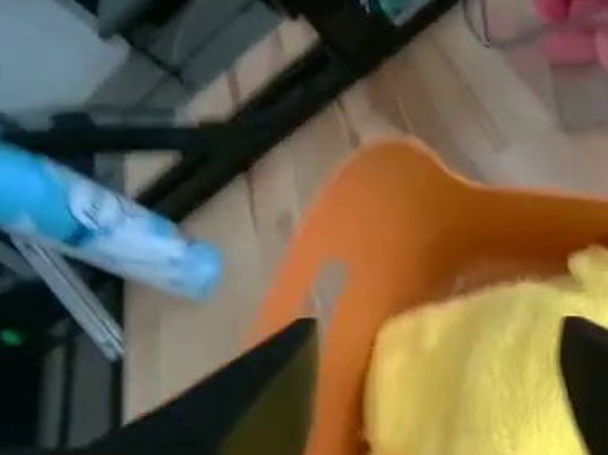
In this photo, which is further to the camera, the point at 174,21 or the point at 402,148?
the point at 174,21

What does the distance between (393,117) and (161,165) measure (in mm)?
328

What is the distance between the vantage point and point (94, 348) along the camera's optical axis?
0.616m

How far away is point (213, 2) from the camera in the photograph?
85.8 centimetres

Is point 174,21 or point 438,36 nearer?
point 438,36

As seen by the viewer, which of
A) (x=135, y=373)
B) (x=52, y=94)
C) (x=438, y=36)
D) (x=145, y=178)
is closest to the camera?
(x=438, y=36)

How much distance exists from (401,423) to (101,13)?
951 mm

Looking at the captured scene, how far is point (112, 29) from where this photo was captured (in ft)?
3.012

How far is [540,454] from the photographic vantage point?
16.8cm

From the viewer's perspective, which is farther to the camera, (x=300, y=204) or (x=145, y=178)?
(x=145, y=178)

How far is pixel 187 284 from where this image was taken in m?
0.502

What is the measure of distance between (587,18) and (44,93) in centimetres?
288.8

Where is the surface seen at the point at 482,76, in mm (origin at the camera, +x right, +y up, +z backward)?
(144, 122, -411)

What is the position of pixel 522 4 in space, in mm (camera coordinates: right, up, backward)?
(181, 186, -418)

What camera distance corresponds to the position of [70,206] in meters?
0.425

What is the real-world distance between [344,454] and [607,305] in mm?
184

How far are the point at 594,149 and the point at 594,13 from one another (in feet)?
0.271

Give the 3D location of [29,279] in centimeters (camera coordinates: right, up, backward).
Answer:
(-36.0, -7.1, -76.7)

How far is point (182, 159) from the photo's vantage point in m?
0.635

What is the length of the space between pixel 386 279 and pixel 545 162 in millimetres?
139

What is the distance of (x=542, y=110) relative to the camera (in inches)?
14.09

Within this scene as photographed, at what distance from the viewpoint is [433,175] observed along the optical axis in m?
0.266

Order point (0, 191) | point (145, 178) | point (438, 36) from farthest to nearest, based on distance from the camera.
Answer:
point (145, 178) > point (438, 36) > point (0, 191)
